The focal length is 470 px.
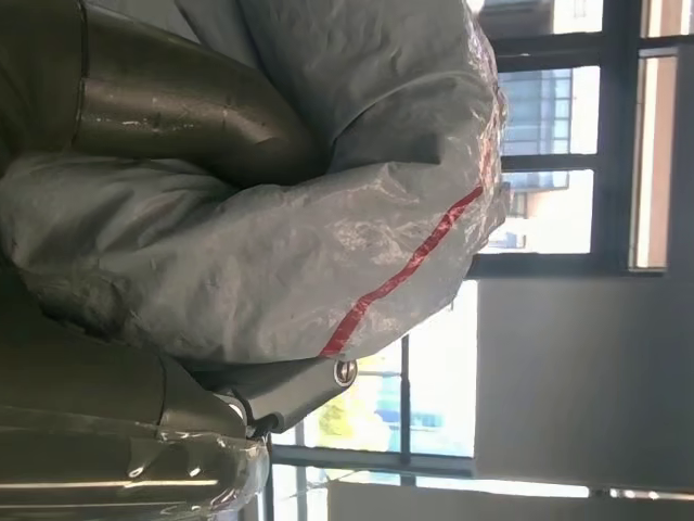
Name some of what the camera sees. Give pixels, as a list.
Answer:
- grey package (290, 217)

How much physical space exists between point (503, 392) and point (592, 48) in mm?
1821

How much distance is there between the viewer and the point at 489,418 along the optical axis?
95.22 inches

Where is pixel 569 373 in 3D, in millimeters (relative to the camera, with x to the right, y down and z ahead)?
(1098, 563, 2376)

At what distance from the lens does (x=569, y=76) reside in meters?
2.560

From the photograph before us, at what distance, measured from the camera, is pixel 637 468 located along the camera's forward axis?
229.4cm

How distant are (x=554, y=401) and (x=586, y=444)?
0.245 meters

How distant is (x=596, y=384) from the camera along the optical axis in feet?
7.712

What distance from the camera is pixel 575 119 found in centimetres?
256.2

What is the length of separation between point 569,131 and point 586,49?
0.415 metres

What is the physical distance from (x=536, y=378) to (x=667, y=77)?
159.1 centimetres

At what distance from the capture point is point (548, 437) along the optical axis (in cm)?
237.1

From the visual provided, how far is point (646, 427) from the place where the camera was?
7.512 feet

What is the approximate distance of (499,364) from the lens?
8.015ft

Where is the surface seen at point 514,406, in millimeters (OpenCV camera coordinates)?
(842, 739, 2407)
